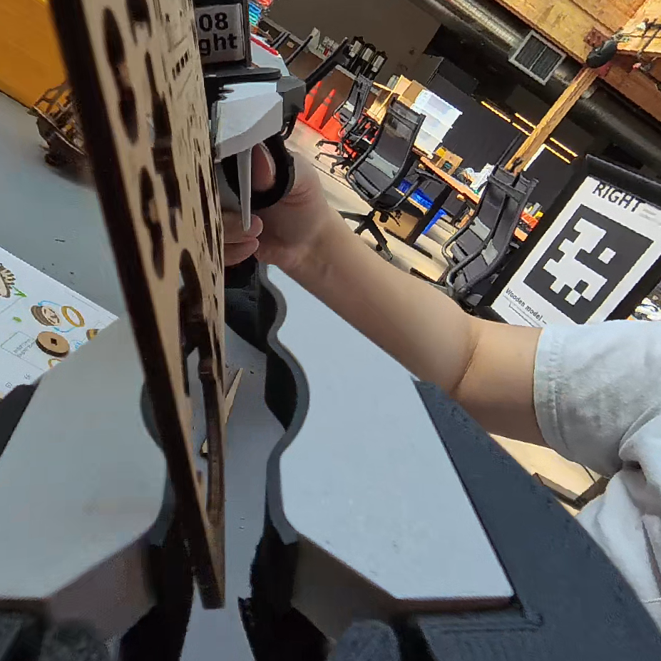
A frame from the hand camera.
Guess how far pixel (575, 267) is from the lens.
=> 98.5 cm.
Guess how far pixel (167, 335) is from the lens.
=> 6.7 cm.
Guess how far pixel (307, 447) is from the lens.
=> 8.4 cm.
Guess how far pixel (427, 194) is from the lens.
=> 496.8 cm.
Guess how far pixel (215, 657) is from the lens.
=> 21.7 cm.
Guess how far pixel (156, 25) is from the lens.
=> 8.9 cm.
